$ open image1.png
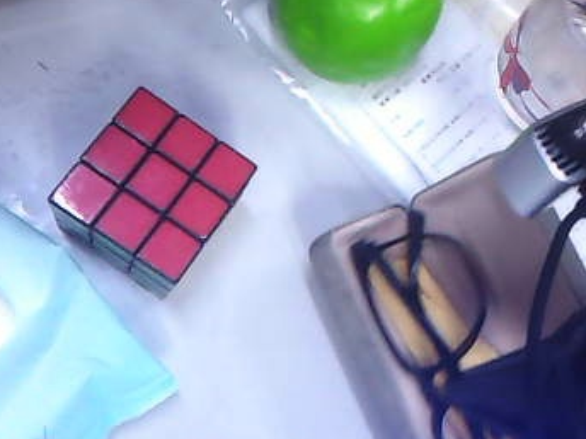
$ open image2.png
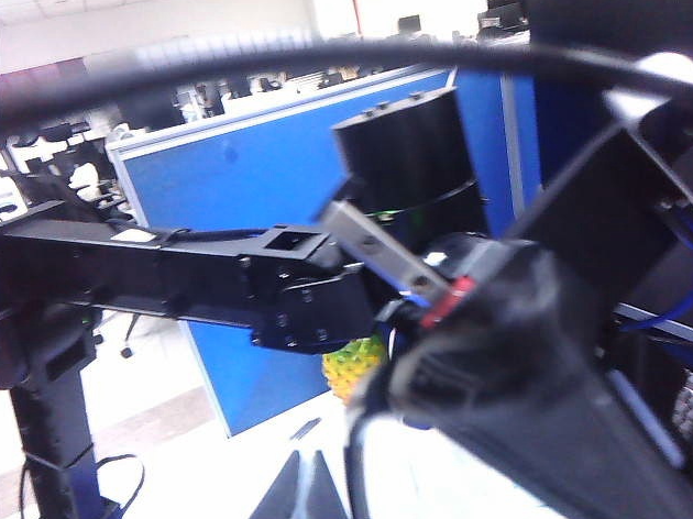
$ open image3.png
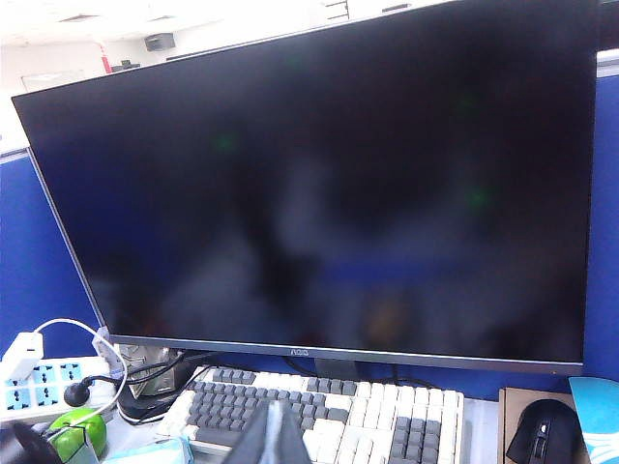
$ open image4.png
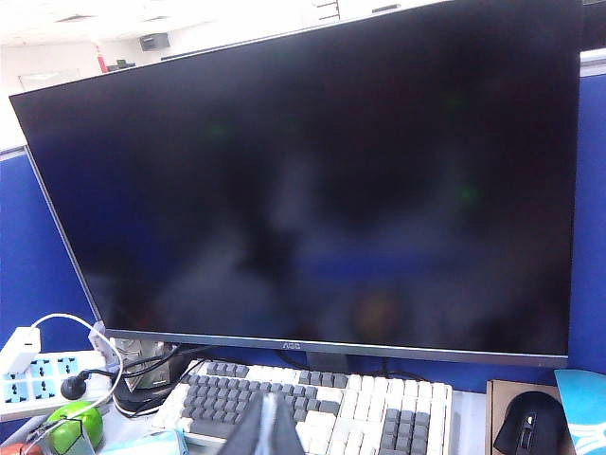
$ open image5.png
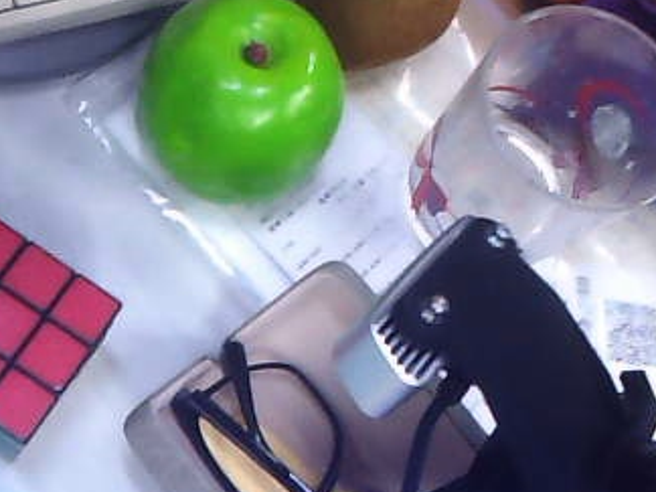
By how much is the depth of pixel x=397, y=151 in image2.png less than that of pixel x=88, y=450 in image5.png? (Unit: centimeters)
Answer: 11.8
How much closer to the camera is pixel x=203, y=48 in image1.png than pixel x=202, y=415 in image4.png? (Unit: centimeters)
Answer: 28.0
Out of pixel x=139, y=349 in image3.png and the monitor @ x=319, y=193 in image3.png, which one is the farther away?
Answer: pixel x=139, y=349 in image3.png
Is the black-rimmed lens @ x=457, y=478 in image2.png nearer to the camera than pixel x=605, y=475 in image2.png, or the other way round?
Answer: pixel x=605, y=475 in image2.png
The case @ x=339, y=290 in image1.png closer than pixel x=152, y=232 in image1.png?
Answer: No.
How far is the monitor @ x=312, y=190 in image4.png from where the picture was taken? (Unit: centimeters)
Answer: 45.0
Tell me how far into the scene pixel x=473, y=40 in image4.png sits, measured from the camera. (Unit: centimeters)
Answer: 34.7
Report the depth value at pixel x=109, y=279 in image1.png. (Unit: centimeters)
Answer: 34.3
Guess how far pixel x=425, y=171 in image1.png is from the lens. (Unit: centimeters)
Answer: 38.2
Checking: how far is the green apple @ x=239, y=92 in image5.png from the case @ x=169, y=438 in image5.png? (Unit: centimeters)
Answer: 12.7
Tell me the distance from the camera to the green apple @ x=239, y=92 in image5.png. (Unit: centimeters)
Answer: 33.0
